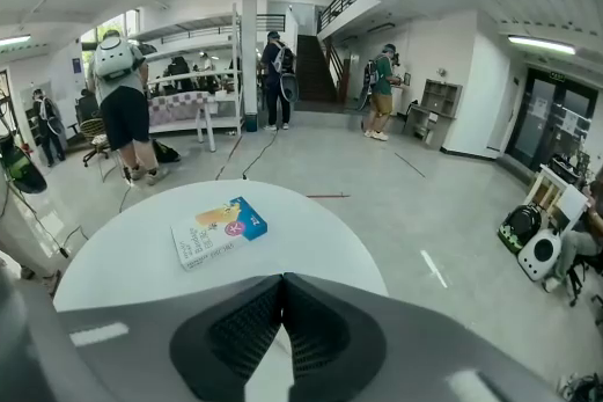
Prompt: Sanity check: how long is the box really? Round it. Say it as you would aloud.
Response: thirteen centimetres

